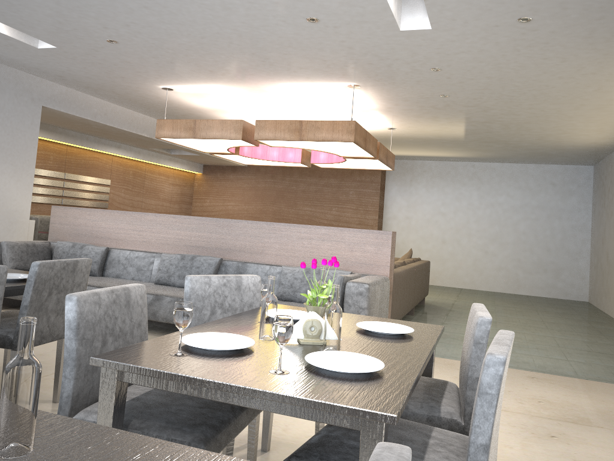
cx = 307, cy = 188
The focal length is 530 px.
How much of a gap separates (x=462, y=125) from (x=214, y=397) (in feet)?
21.2

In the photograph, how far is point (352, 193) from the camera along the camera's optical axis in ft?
35.4

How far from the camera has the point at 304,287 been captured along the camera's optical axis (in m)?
4.48

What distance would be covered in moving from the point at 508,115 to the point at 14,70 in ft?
18.8

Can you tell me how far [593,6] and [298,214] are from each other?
8235 mm

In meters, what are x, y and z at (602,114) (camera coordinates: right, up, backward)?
(3.35, 0.84, -6.01)

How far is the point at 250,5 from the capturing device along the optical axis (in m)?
3.70

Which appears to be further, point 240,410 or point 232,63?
point 232,63

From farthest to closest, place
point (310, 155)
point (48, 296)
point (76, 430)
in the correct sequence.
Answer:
1. point (310, 155)
2. point (48, 296)
3. point (76, 430)

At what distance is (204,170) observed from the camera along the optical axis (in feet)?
39.3

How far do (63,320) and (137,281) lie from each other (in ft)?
8.51

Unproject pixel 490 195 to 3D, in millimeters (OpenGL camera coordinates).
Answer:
(3592, -130, -10396)

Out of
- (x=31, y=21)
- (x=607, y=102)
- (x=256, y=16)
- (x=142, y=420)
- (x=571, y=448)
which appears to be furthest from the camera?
(x=607, y=102)

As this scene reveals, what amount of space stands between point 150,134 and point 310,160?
2618mm

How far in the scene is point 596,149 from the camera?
8.14 meters

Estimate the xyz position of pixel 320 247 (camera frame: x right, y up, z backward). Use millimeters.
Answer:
(122, -532, -4793)

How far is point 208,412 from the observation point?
1504 mm

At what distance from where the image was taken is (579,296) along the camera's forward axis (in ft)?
31.9

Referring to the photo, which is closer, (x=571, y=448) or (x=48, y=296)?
(x=48, y=296)

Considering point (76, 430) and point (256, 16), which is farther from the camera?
point (256, 16)

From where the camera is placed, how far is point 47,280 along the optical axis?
2364 millimetres

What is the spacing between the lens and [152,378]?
1316mm

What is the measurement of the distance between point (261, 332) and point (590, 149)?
798 centimetres
